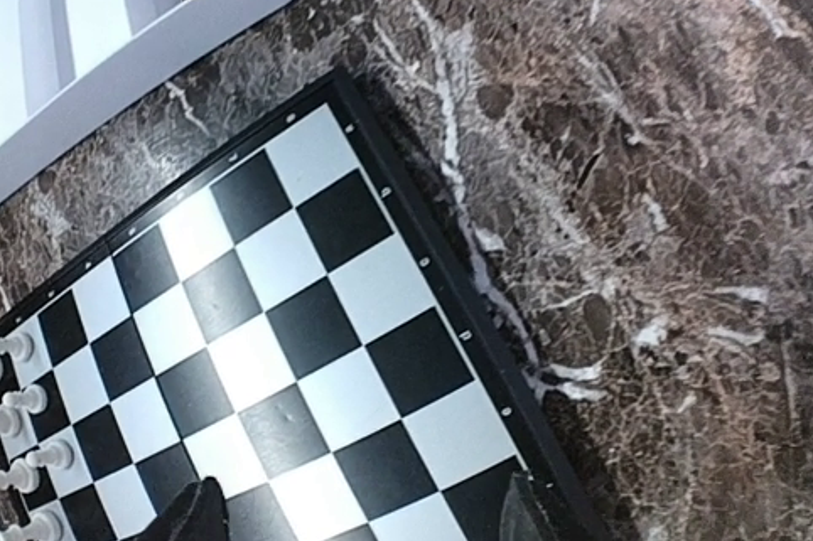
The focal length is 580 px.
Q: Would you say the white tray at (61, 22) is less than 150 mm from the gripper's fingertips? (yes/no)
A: no
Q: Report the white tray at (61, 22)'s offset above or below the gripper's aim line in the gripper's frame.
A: up by 61 mm
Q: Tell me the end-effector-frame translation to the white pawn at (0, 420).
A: left by 197 mm, then down by 123 mm, then forward by 123 mm
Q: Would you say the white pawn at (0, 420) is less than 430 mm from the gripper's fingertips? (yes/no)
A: yes
